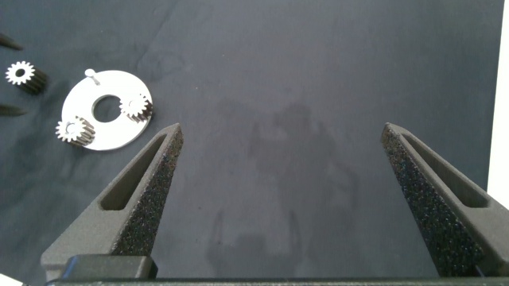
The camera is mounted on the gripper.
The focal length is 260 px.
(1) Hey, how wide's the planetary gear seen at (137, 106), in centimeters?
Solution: 4.6 cm
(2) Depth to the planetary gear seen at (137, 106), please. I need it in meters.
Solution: 0.393 m
